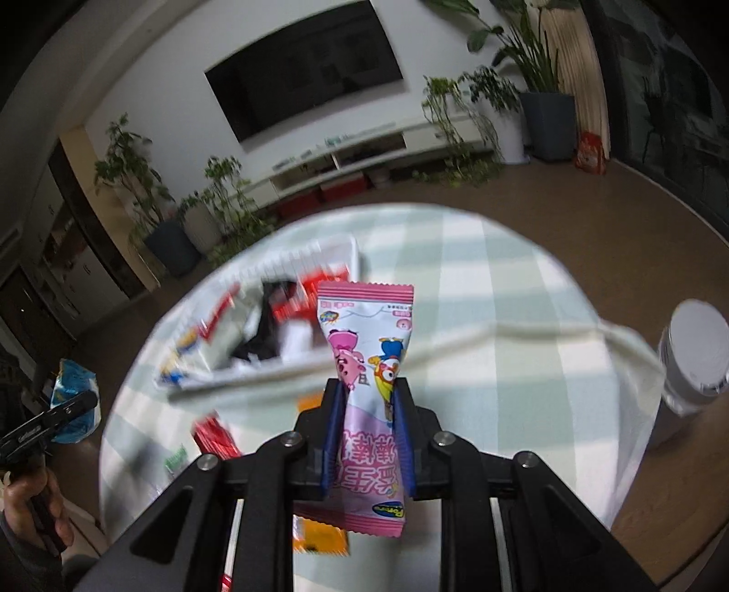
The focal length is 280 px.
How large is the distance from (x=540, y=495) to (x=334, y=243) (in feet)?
1.152

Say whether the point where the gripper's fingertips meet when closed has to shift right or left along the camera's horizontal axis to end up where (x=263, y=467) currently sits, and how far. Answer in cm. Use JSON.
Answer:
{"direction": "left", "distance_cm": 2.7}

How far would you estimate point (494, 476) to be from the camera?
6.1cm

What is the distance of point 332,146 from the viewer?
5.599ft

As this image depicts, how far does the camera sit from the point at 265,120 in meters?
1.672

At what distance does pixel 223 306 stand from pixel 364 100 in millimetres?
2087

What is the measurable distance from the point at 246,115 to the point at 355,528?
242.1 centimetres

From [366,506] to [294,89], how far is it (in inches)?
91.11

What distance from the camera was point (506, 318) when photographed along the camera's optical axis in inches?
8.32

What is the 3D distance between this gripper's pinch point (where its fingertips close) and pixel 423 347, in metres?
0.101

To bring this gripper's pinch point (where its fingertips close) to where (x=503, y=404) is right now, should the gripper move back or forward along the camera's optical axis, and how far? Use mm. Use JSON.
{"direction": "forward", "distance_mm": 35}

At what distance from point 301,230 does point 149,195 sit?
240.0cm

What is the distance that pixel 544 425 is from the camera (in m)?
0.142

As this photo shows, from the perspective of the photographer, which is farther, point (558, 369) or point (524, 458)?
point (558, 369)

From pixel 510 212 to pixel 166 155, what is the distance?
2.721 metres

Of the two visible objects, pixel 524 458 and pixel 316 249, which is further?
pixel 316 249

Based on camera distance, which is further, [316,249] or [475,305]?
[316,249]

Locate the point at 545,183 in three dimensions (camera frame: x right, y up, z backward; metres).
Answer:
(1.114, 0.820, -1.326)

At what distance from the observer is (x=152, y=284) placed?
93.56 inches

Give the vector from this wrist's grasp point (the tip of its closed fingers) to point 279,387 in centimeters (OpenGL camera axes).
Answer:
(-7.9, -2.9, -11.2)

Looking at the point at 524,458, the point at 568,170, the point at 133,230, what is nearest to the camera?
the point at 524,458

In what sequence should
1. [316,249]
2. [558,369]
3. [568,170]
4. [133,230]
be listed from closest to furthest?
1. [558,369]
2. [316,249]
3. [568,170]
4. [133,230]

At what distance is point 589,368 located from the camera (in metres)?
0.152

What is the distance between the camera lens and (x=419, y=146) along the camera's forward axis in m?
1.603

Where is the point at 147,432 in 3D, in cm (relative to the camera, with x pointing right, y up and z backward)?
(-28.0, -15.0, -25.6)

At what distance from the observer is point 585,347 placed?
0.164m

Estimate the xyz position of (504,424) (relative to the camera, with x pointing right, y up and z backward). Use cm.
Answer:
(9.0, -7.1, -15.5)
